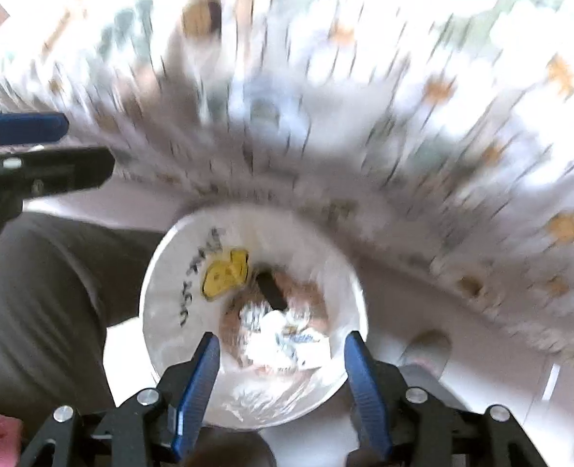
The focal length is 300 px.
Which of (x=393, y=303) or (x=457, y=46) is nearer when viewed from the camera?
(x=457, y=46)

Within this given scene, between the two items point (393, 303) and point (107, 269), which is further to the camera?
point (393, 303)

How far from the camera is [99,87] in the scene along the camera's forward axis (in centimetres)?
16.9

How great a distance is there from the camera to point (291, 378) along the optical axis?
455 millimetres

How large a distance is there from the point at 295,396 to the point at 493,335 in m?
0.451

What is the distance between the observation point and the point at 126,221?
687 millimetres

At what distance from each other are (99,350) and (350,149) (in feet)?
1.045

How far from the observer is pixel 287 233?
349mm

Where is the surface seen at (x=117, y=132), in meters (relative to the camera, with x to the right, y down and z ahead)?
(-0.146, -0.092, 0.220)

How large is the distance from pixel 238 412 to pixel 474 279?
29.2 cm

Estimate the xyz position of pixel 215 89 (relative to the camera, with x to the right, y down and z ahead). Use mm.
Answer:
(-40, -84, 154)

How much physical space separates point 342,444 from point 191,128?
58.7 centimetres

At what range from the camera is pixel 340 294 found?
0.349 metres

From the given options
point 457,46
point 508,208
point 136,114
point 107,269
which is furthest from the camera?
point 107,269

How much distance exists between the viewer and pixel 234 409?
0.995 feet

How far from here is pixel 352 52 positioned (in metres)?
0.115

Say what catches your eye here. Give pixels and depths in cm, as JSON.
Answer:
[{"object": "lined trash bin", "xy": [168, 289], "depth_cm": 36.1}, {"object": "tablecloth", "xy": [429, 120], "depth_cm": 11.5}]

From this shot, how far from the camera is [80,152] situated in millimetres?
96
